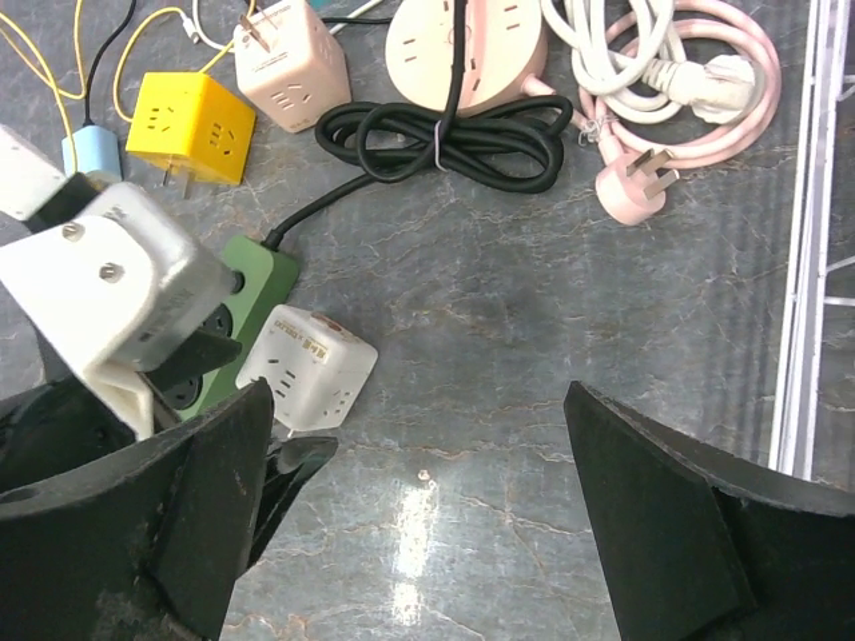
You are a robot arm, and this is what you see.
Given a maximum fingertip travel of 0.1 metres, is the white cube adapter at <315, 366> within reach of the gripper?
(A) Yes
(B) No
B

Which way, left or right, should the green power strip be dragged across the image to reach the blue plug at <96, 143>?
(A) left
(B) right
A

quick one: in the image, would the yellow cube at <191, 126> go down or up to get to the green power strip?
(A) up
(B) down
B

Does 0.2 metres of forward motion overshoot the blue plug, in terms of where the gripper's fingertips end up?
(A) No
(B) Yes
A

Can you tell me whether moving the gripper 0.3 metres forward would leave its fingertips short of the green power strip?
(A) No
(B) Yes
A

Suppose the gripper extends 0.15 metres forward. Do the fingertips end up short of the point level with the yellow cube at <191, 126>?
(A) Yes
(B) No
A

